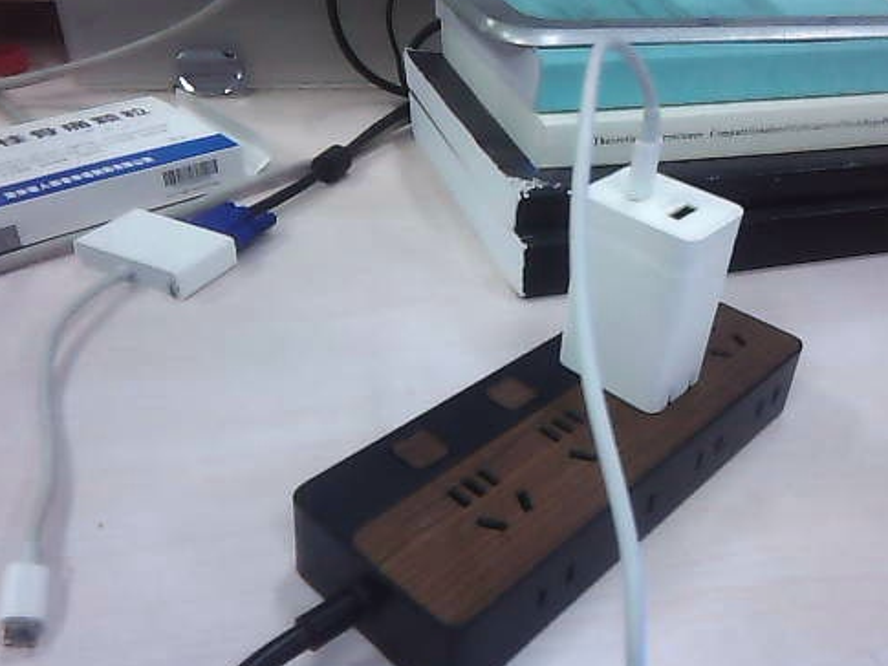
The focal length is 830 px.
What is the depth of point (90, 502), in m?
0.28
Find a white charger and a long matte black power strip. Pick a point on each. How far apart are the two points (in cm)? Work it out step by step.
White charger: pixel (658, 251), depth ~ 25.1 cm
Long matte black power strip: pixel (471, 516), depth ~ 23.7 cm
Offset across the image ~ 9.6 cm
Depth offset = 25.1 - 23.7 = 1.4 cm
Distance = sqrt(offset across the image**2 + depth offset**2) = sqrt(9.6**2 + 1.4**2) = 9.7 cm
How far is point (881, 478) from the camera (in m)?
0.31
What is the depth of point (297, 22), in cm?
56.7
